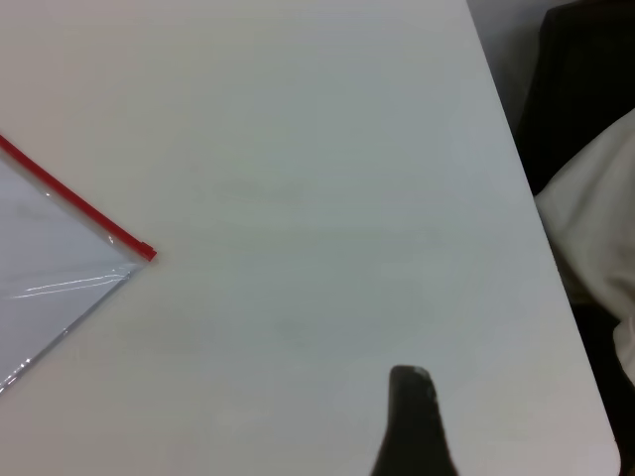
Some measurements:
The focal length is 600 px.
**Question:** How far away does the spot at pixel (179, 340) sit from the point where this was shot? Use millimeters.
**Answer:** Roughly 488 millimeters from the viewpoint.

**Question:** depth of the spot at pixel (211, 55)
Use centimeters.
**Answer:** Looks like 66.8 centimeters.

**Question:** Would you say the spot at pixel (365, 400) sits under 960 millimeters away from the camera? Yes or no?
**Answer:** Yes.

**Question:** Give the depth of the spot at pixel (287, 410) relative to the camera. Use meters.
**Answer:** Around 0.464 meters.

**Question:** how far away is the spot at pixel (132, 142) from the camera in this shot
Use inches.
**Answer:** It's about 23.4 inches away.

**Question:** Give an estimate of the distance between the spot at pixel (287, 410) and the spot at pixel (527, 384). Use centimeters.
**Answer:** Close to 19.3 centimeters.

